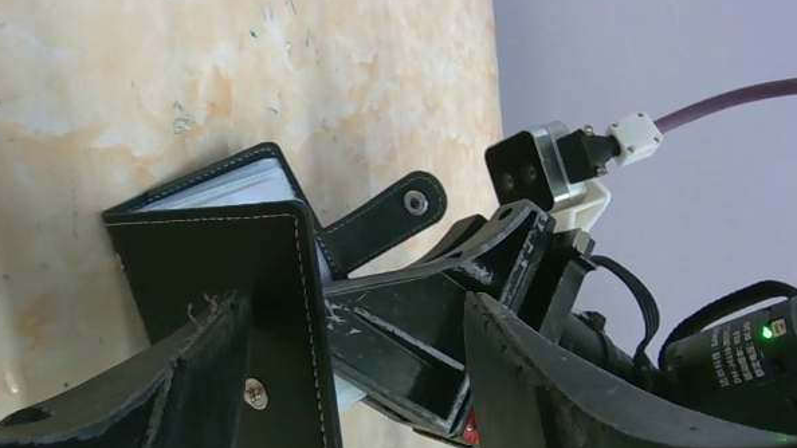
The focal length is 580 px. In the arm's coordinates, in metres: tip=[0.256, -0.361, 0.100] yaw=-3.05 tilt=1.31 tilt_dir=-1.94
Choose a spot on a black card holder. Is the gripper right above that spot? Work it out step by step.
Black card holder: pixel (193, 252)
Going straight down, the gripper lands at: (142, 309)
Offset right in the picture ≈ -0.019 m, ignoring height (the point only appears right of the landing spot because of the viewpoint)
Offset up in the picture ≈ 0.014 m
Picture right, in the arm's axes = (cos(yaw), sin(yaw)) = (cos(-3.05), sin(-3.05)) = (-0.996, -0.091)
Picture up, in the arm's axes = (-sin(yaw), cos(yaw)) = (0.091, -0.996)
Move = offset right × picture right + offset up × picture up = -0.019 × (-0.996, -0.091) + 0.014 × (0.091, -0.996) = (0.020, -0.012) m
Target = tip + move = (0.256, -0.361) + (0.020, -0.012) = (0.276, -0.373) m
Length of the move = √(0.020² + (-0.012)²) = 0.023 m
Lined up (within 0.02 m)? 0.023 ≥ 0.02, so no
